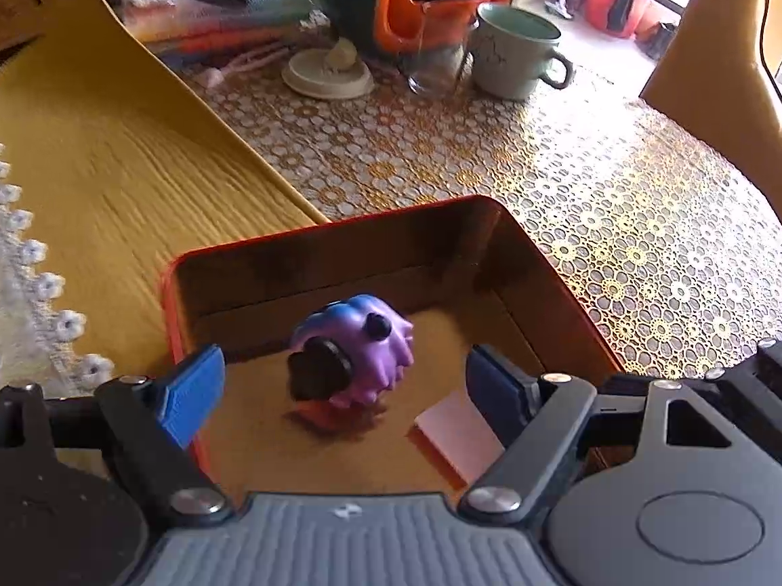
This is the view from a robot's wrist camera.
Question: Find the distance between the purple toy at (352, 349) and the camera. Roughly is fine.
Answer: 0.21 m.

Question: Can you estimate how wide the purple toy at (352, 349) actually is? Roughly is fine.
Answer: 0.05 m.

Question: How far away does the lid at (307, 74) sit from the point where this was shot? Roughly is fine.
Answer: 0.46 m.

